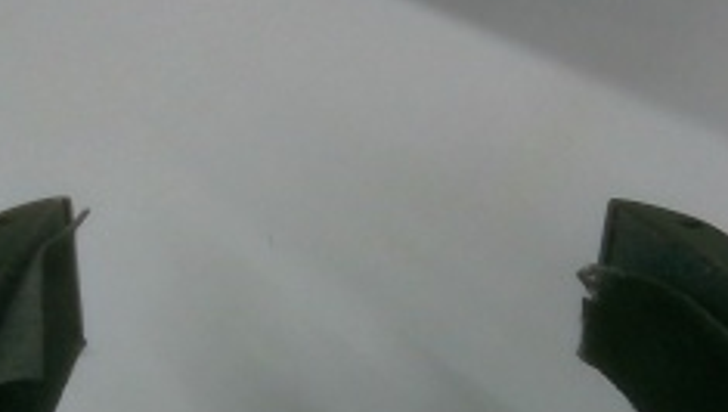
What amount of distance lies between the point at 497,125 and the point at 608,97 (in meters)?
0.03

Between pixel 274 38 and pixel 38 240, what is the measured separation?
0.13 metres

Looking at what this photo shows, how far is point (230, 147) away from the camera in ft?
0.56

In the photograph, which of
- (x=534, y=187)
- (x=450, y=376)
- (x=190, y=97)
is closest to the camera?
(x=450, y=376)

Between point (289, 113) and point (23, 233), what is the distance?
0.10 metres

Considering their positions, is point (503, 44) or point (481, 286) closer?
point (481, 286)

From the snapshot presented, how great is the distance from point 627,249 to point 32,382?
0.255ft

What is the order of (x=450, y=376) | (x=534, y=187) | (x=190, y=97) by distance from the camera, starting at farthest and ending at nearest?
(x=190, y=97)
(x=534, y=187)
(x=450, y=376)

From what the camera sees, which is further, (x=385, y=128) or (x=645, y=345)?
(x=385, y=128)

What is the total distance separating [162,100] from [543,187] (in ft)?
0.34

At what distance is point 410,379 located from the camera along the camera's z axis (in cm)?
13.5

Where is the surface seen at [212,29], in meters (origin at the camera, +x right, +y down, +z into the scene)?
(-0.046, -0.054, 0.200)

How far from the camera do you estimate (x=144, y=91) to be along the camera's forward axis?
0.18m

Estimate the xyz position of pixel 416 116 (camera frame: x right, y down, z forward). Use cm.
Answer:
(1.3, -2.3, 17.6)

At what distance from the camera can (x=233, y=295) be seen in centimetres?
14.6

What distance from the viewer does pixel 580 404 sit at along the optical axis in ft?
0.43

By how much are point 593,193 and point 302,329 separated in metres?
0.07

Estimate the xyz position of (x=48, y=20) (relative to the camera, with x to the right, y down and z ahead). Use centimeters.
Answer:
(-10.2, -6.0, 20.4)

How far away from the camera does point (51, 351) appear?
0.269ft

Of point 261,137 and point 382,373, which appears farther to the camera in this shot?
point 261,137

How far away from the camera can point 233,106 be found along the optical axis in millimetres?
180

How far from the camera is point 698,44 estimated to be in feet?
0.63

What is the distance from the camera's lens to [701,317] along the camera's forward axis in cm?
8.0
